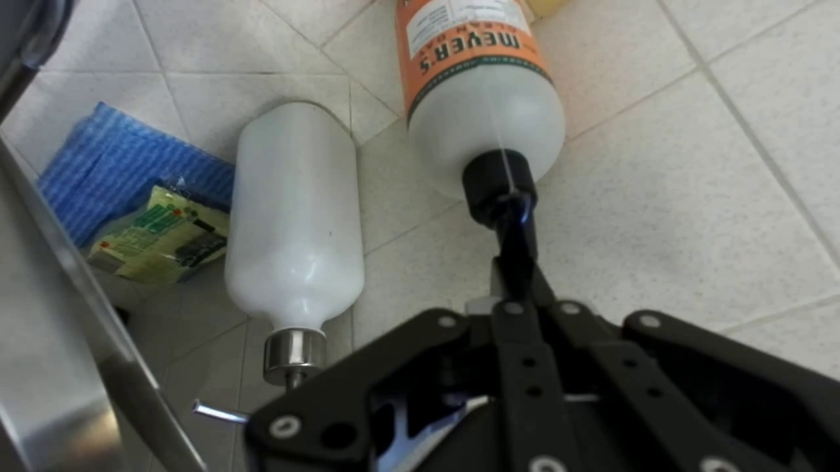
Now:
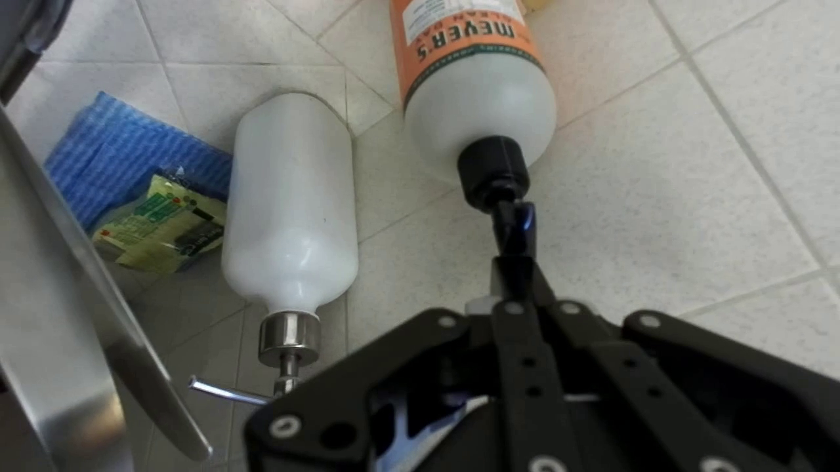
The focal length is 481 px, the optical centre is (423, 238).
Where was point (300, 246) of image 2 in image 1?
[305, 260]
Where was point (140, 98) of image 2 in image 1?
[140, 108]
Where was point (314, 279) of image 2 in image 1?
[319, 295]
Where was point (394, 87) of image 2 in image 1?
[398, 96]
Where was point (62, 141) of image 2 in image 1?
[61, 152]
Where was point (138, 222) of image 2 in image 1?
[138, 234]
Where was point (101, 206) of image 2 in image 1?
[100, 217]
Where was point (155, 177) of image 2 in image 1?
[155, 188]
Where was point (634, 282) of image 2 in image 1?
[654, 300]
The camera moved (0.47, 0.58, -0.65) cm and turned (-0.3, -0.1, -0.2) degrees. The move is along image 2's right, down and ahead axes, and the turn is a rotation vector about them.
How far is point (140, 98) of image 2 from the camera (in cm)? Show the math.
Same point in image 1: (140, 108)
Lens distortion: small
With the camera's turn undone = (140, 108) rotated by (0.3, 0.1, 0.2) degrees = (141, 104)
Disparity in y = 104 − 98 = 6 px, too small to triangulate
Depth by eye ≈ 30.7 cm
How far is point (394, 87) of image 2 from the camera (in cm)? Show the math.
Same point in image 1: (398, 96)
Lens distortion: small
With the camera's turn undone = (398, 96) rotated by (0.3, 0.1, 0.2) degrees = (399, 93)
Disparity in y = 93 − 87 = 6 px, too small to triangulate
Depth by eye ≈ 32.2 cm
